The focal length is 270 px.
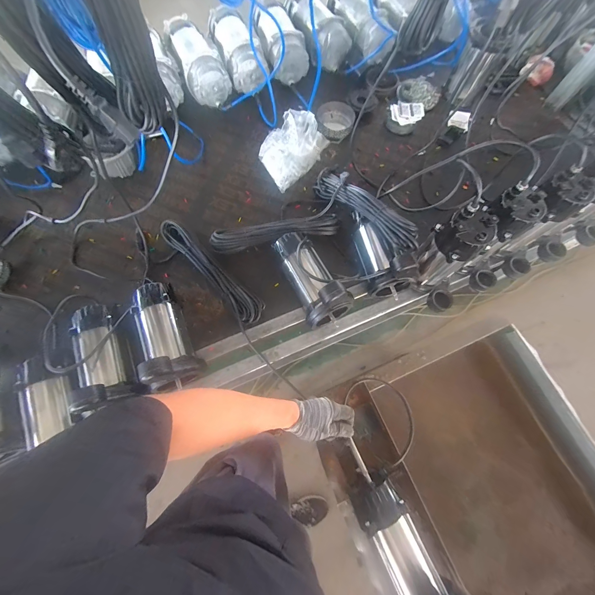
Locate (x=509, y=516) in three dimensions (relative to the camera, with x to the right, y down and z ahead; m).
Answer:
(0.564, 0.584, 0.717)

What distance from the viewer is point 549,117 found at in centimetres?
88.8

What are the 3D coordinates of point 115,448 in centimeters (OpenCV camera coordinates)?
(-19.2, 15.9, 28.4)

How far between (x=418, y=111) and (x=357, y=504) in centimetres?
110.0

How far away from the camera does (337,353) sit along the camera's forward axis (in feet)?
4.731

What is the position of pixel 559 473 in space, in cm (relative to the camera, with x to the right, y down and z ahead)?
(65.5, 43.9, 67.4)

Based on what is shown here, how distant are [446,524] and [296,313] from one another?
693 mm

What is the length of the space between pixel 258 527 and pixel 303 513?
0.958 meters

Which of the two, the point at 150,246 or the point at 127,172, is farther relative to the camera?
the point at 127,172

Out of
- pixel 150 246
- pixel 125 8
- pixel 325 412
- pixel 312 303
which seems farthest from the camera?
pixel 150 246

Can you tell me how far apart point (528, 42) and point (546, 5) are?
596 millimetres

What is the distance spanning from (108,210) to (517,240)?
114.6cm

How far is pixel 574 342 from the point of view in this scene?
4.950 feet

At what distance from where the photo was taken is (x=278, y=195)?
80.2cm

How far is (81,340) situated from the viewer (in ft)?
1.873

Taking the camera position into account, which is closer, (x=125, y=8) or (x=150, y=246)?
(x=125, y=8)

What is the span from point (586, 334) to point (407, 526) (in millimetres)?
1738

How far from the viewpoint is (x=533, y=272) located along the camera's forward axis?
1.470m

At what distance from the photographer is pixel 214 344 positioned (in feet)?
2.147

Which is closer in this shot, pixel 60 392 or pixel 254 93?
pixel 60 392

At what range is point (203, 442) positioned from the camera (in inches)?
15.64

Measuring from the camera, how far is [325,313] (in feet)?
1.946

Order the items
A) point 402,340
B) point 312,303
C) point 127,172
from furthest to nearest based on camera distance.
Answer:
point 402,340 > point 127,172 > point 312,303
